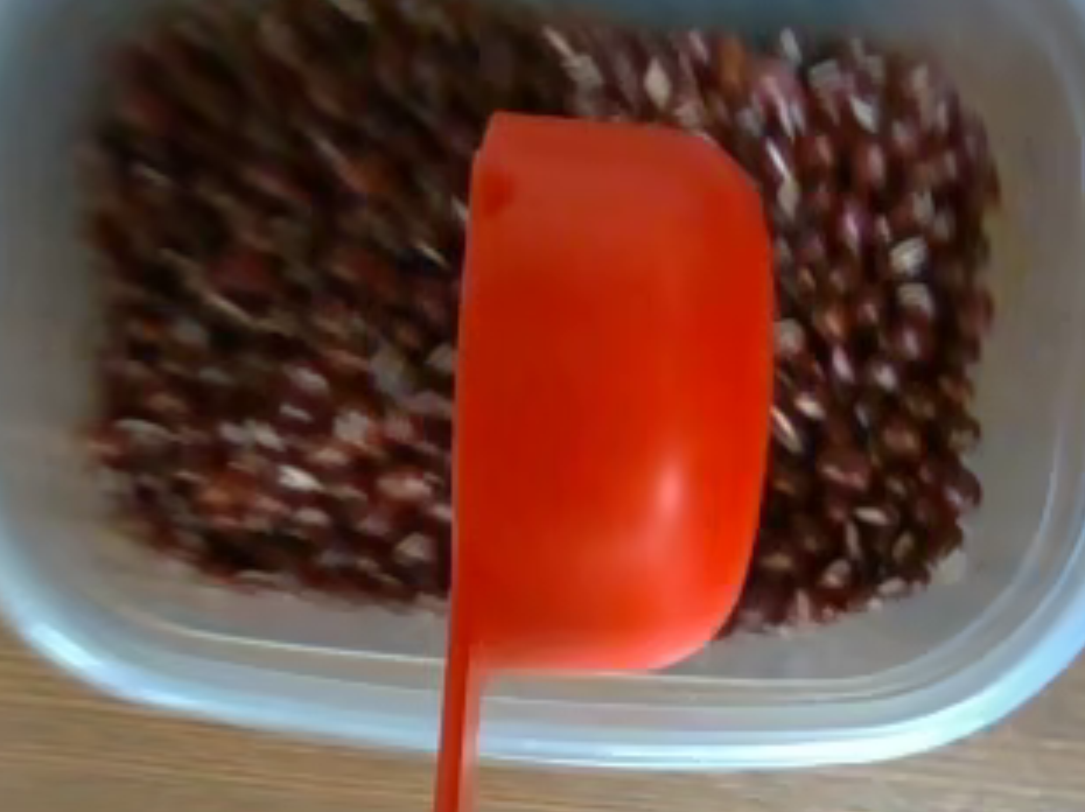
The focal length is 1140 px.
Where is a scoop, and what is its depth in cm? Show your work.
Pixel: (614, 344)
Opposite edges: (453, 501), (757, 518)
Apparent size = sqrt((757 - 453)^2 + (518 - 501)^2) = 304 px
Physical size: about 2.8 cm
Depth = focal length * physical size / apparent size = 1140 * 2.8 / 304 = 10.5 cm
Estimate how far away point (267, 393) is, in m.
0.174
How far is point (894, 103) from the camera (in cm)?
16.9
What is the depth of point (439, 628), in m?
0.172
